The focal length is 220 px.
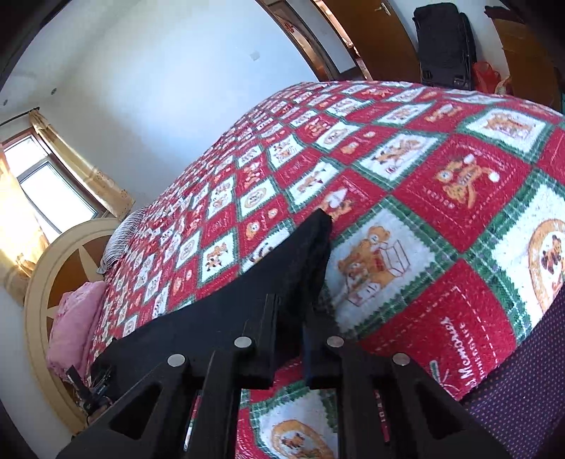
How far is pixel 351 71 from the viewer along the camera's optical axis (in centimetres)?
295.5

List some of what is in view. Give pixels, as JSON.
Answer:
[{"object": "pants", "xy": [275, 275]}]

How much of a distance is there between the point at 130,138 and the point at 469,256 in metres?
2.82

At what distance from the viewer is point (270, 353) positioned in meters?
0.07

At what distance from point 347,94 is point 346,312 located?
61.5 cm

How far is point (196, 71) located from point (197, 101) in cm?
36.1

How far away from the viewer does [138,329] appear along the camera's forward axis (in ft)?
1.12

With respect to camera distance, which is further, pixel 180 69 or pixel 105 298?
pixel 180 69

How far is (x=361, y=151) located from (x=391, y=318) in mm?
227

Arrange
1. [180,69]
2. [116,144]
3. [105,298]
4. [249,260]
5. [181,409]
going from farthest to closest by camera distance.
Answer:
[116,144], [180,69], [105,298], [249,260], [181,409]

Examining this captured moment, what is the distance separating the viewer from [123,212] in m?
1.66

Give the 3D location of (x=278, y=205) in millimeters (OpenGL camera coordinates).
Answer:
(-10, 58, -332)

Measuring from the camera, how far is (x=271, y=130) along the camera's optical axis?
63.9 centimetres

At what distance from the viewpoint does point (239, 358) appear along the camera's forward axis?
0.222ft

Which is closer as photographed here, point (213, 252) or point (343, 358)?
point (343, 358)

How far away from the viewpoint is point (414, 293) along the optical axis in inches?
3.93

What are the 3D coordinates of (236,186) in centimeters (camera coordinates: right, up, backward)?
(-11.7, 13.7, -50.9)

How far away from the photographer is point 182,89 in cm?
168.5
